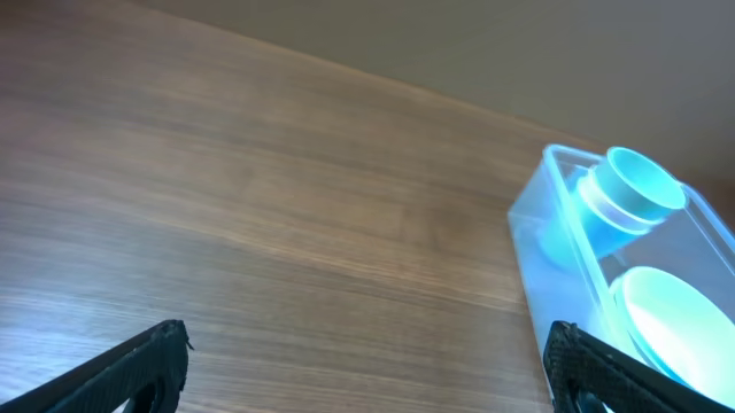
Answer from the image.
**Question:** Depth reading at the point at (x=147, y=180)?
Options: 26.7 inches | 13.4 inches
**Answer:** 13.4 inches

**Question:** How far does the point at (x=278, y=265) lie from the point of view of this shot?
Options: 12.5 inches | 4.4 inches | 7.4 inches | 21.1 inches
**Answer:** 12.5 inches

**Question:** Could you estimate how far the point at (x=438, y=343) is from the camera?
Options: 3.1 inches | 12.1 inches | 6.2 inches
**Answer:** 12.1 inches

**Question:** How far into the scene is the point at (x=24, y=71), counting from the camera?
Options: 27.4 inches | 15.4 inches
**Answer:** 15.4 inches

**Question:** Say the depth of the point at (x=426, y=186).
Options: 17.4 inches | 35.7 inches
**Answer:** 17.4 inches

